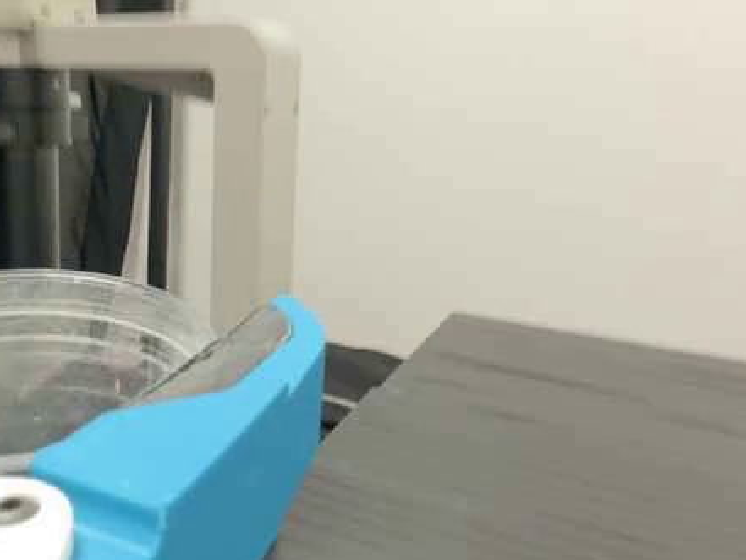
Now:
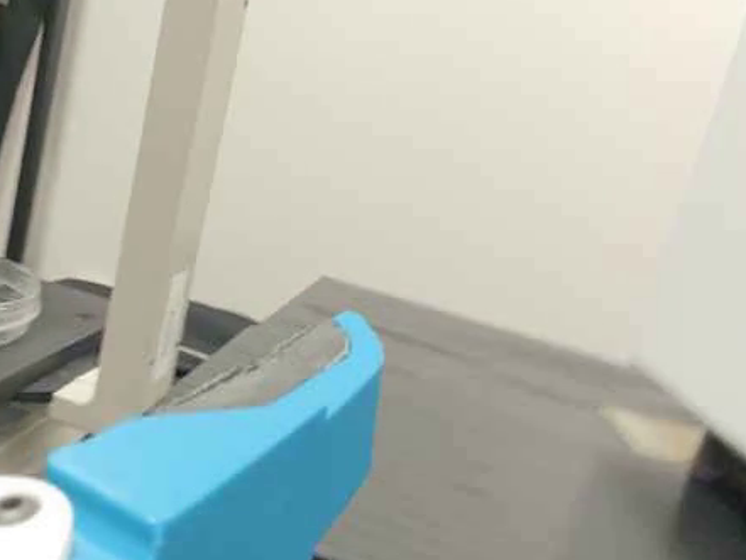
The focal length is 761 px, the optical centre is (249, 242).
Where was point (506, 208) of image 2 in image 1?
[651, 196]
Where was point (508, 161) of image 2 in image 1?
[645, 145]
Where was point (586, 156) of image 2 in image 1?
[735, 127]
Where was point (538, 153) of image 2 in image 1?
[679, 131]
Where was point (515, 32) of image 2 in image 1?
[632, 7]
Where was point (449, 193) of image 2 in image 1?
[583, 189]
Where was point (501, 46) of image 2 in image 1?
[619, 24]
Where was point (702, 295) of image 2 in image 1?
out of view
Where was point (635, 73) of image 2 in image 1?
out of view
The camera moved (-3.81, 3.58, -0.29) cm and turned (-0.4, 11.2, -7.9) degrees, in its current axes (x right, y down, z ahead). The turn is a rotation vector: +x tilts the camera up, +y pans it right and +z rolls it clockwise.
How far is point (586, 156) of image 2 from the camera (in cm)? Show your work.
Same point in image 1: (735, 127)
Lens distortion: small
With the camera's turn undone = (735, 127) rotated by (0.4, -11.2, 7.9) degrees = (557, 185)
Disparity in x = 557 - 586 = -29 px
Pixels from centre = 557 - 249 = 308 px
Depth = (focal length * move right - pixels from centre * move ahead) / disparity = (761 * (-3.81) - 308 * (-0.29)) / (-29) = (-2899.41 - (-89.32)) / (-29) = -2810.09 / (-29) = 96.9 cm
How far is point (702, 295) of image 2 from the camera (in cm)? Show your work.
Same point in image 1: out of view, so can't triangulate
Depth ~ 47.7 cm
